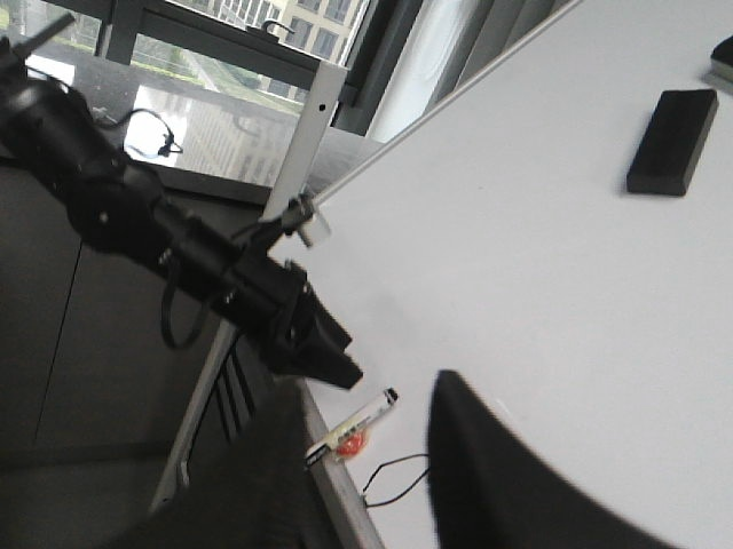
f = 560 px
### Quick check: how far is the black eraser located at [672, 140] from the marker located at [356, 422]? Use mm.
393 millimeters

### Along the viewing direction, how far away is the marker located at [356, 422]? Use mm.
529 millimeters

### What is the depth value of the black eraser located at [672, 140]? Use mm.
521 millimeters

### Can you tell how far point [134, 491] is from the camera? Use mm.
1382 millimeters

### How far does point [81, 448] sit from point [464, 430]? Use mm.
1473 millimeters

### Which is further into the scene, point [81, 448] or point [464, 430]?
Point [81, 448]

### I'm trying to tell which is farther from the camera, point [340, 189] or point [235, 492].
Point [340, 189]

### Checking: how far is point [202, 413] from point [235, 492]? Use mm.
924 millimeters

